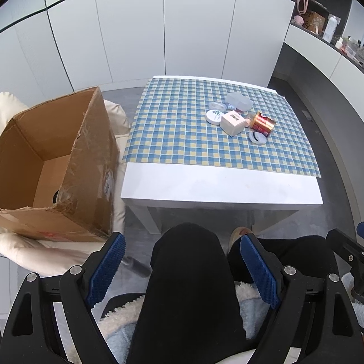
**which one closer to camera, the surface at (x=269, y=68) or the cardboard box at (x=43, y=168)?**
Comparing the surface at (x=269, y=68) with the cardboard box at (x=43, y=168), the nearer to the camera is the cardboard box at (x=43, y=168).

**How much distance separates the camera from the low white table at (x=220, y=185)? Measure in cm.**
In camera coordinates, the low white table at (x=220, y=185) has a depth of 38.4 cm.

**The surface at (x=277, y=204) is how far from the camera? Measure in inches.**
Relative to the camera, the surface at (x=277, y=204) sits at a depth of 14.6 in.

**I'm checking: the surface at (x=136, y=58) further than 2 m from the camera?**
no

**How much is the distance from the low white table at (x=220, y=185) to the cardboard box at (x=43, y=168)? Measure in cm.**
The 3D distance between the low white table at (x=220, y=185) and the cardboard box at (x=43, y=168) comes to 54.8 cm.

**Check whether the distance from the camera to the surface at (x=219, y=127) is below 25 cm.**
no

